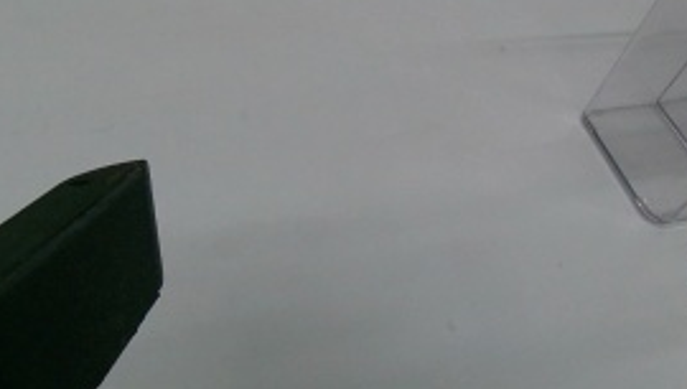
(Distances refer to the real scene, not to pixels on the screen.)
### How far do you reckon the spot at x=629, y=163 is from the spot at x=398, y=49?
4.2 in

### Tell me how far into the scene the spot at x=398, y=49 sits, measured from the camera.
9.4 in

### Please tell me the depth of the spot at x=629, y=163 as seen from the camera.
8.1 in

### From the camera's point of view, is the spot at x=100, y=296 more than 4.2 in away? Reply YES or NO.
NO

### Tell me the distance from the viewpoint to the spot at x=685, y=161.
7.1 in

